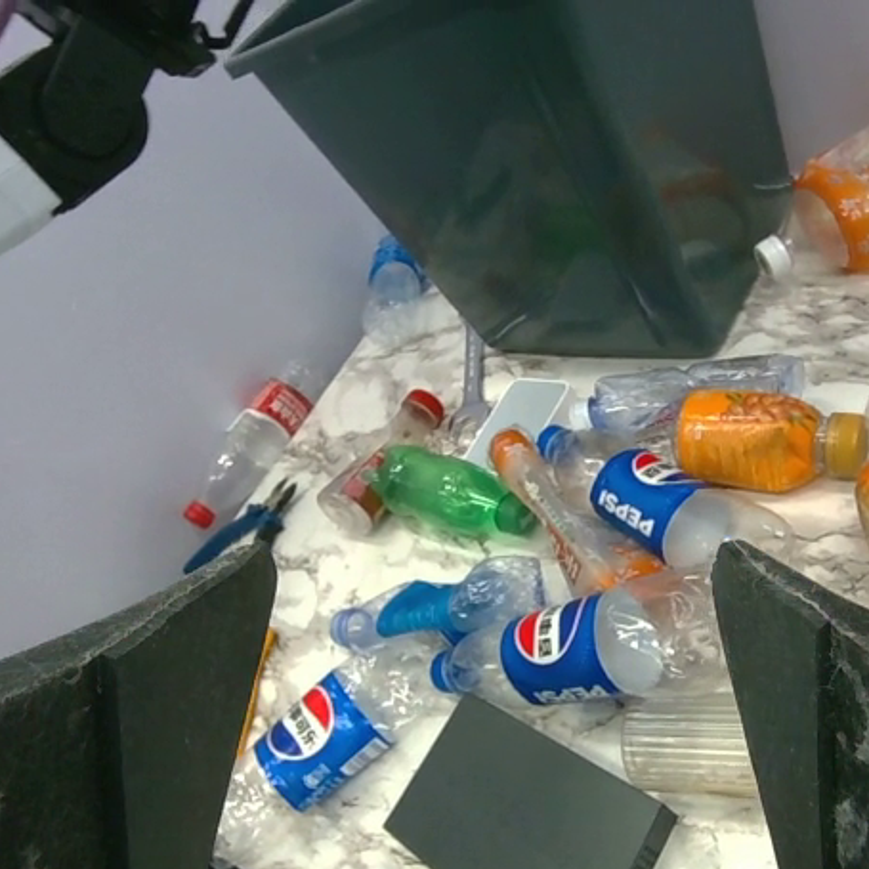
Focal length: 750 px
<question>Looking at the image, does the orange bottle @ (753, 440) sit to the right of the end effector? True or false?</question>
<answer>True</answer>
<question>Does the bin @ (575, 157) lie closer than 70 centimetres to the tips of the claw? True or false?</question>
<answer>True</answer>
